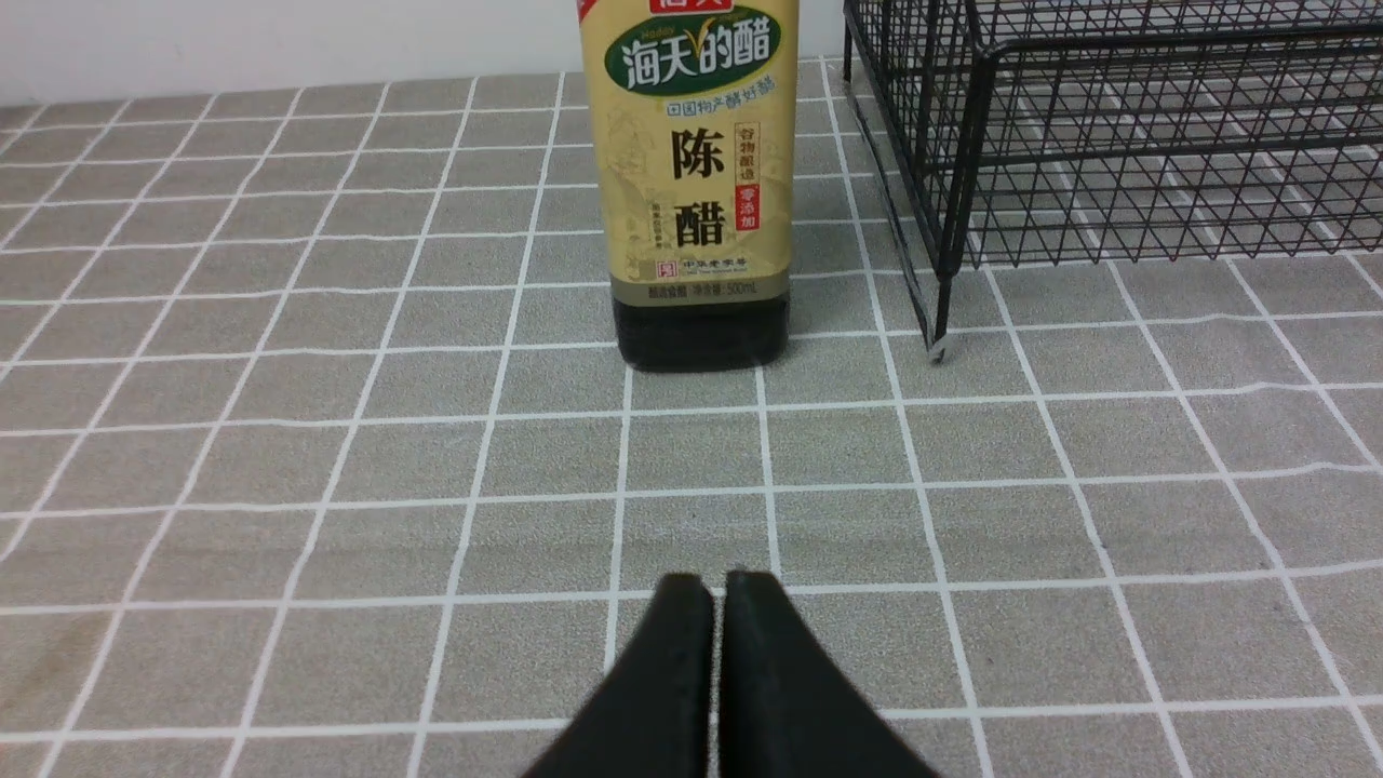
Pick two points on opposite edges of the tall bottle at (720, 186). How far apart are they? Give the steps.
Real size ≈ 6.1 cm
Endpoints: (600, 186), (791, 186)
Apparent size = 791 − 600 = 191 px
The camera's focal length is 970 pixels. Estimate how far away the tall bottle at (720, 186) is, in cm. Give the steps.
Depth = focal length × real size / apparent size = 970 × 6.1 / 191 = 31.0 cm
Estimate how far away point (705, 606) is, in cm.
10.4
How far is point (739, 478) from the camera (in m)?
0.323
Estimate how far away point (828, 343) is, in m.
0.375
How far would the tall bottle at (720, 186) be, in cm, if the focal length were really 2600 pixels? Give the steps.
Depth = focal length × real size / apparent size = 2600 × 6.1 / 191 = 83.0 cm
